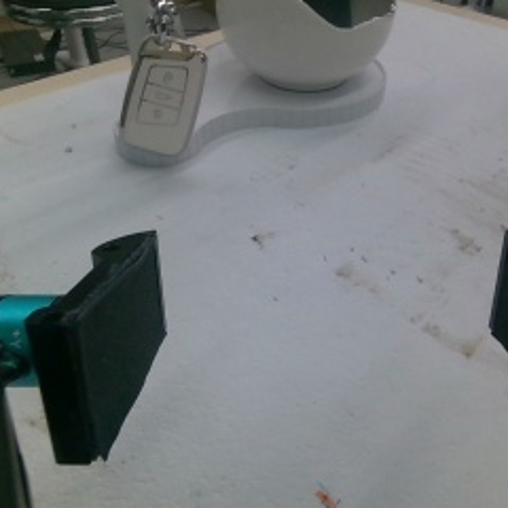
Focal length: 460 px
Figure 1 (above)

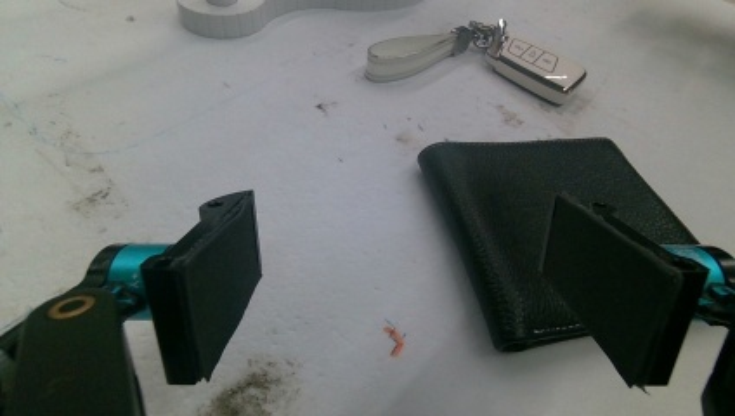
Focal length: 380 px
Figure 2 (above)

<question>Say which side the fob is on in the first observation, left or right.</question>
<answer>left</answer>
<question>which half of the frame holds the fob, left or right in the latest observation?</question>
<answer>right</answer>
